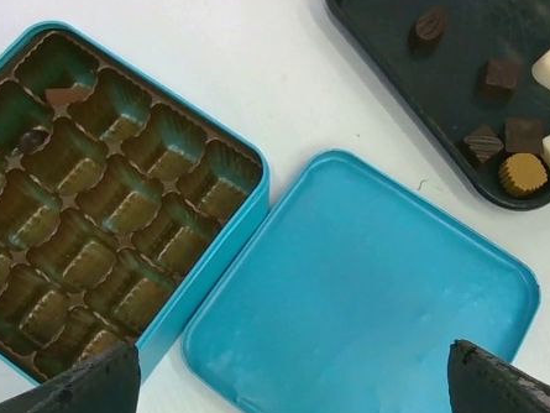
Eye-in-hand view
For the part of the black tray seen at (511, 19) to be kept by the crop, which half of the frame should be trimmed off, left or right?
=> Left
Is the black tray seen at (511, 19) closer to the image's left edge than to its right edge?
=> No
